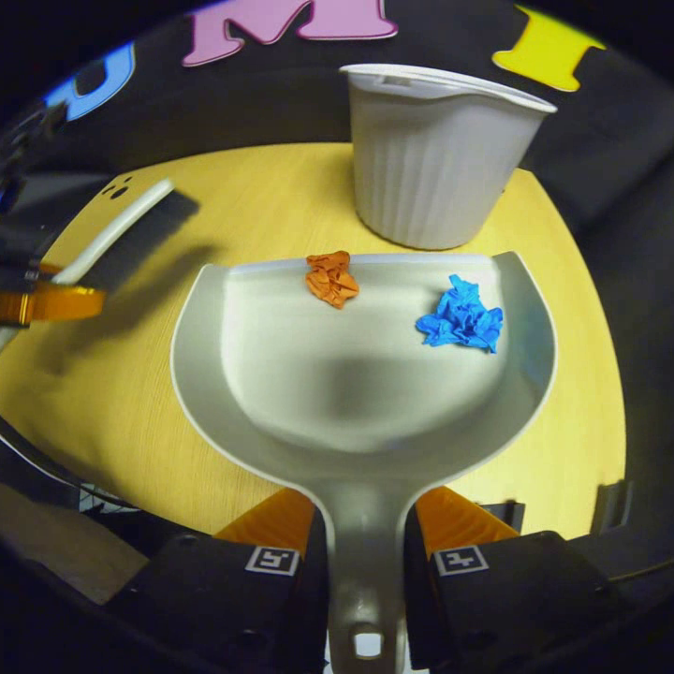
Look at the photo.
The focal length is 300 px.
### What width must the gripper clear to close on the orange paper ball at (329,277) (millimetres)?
Around 28 millimetres

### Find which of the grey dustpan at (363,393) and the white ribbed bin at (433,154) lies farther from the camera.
The white ribbed bin

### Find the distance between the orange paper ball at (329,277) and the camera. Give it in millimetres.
Around 180 millimetres

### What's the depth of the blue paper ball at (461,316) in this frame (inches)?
Around 6.7 inches

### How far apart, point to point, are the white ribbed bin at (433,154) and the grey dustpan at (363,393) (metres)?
Around 0.222 metres

